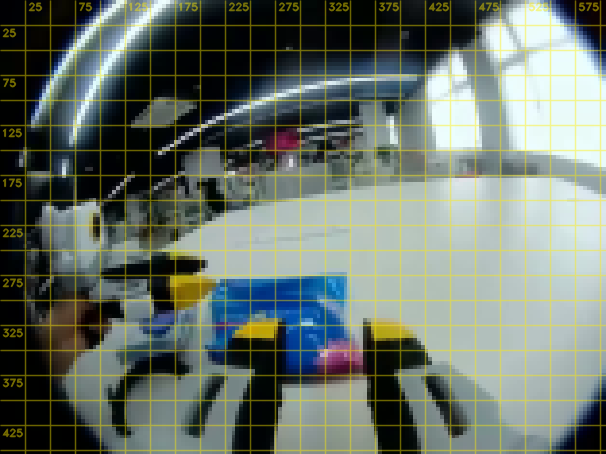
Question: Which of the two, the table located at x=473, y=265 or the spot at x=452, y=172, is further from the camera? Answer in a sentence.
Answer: I think the spot at x=452, y=172.

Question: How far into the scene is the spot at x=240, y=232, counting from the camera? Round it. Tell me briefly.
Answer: Close to 0.6 meters.

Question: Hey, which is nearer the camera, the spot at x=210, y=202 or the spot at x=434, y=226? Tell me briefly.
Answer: Should be the spot at x=434, y=226.

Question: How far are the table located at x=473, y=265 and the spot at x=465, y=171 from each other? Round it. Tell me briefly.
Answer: Roughly 2.7 meters in a straight line.

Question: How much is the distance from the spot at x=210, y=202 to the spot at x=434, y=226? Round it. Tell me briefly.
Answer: Looks like 3.4 meters.

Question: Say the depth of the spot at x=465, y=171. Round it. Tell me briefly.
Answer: Depth: 2.1 meters.

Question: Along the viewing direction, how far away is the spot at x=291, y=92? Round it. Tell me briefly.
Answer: 3.2 meters from the camera.

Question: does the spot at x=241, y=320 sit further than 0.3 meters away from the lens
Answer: no

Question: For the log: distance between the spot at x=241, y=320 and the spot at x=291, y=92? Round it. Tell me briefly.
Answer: 4.2 meters or so.

